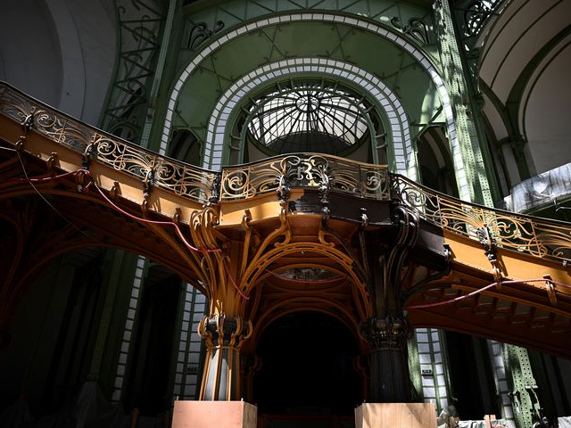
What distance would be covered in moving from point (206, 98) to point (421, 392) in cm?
1019

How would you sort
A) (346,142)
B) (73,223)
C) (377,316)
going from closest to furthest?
(377,316) < (73,223) < (346,142)

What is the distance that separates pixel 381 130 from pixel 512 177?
492 cm

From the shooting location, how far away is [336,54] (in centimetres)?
1466

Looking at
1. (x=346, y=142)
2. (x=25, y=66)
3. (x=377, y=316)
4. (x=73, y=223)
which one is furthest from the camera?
(x=346, y=142)

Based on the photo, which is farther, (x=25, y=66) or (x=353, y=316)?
(x=25, y=66)

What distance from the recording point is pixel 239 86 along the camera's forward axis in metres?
14.6

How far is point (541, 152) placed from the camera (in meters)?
14.9

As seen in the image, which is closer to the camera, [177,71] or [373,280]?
[373,280]

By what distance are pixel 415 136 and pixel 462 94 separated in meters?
1.69

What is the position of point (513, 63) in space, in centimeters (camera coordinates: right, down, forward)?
(752, -496, 1482)

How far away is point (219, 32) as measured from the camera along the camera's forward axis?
47.0 ft

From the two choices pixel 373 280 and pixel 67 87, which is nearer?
pixel 373 280

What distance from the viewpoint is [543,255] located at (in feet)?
23.2

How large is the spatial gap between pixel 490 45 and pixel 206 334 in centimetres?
1256

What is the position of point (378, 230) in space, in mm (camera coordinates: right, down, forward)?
(1463, 259, 7086)

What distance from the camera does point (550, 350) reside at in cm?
819

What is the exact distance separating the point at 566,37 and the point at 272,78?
31.1ft

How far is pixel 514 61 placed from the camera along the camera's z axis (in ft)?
48.5

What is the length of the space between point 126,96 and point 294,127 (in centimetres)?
1050

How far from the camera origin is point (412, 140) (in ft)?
42.2

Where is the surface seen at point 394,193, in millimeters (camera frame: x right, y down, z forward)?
(1763, -338, 7283)

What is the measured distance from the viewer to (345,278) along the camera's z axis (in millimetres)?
9563
